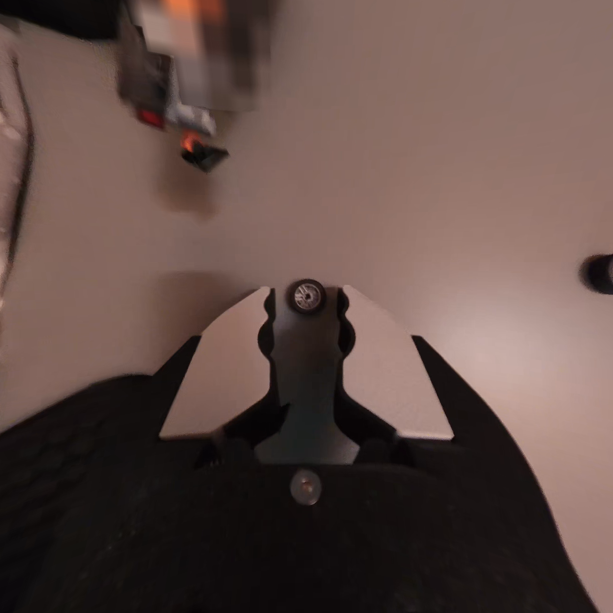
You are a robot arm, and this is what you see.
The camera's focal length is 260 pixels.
(1) Is the loose wheel @ (306, 296) nearer to the point the photo was taken from than the spot at (12, 393)?
Solution: Yes
(2) Is the spot at (60, 67) nearer to the point the photo was taken from than the table @ (431, 166)?
Solution: No
(3) Is the spot at (341, 64) nearer to the point the photo was taken from than the spot at (382, 395)?
Solution: No
(4) From this vantage point, how far off is the spot at (546, 120) in centimetres?
Solution: 14.4 cm
